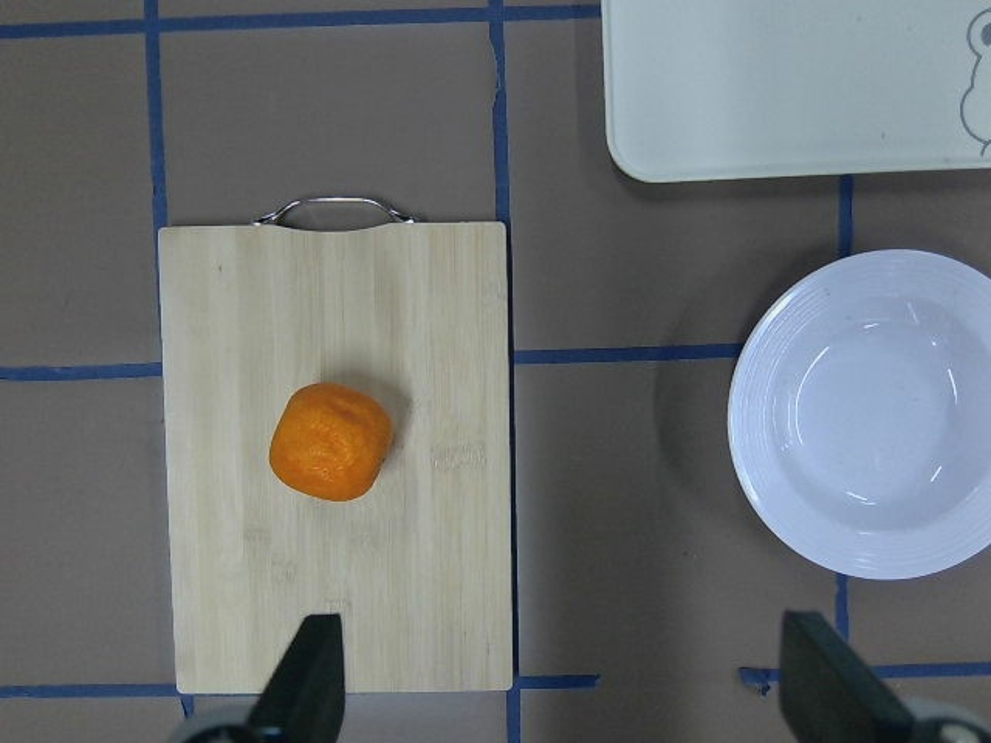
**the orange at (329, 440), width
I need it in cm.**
6.7 centimetres.

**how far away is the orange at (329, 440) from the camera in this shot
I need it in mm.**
437 millimetres.

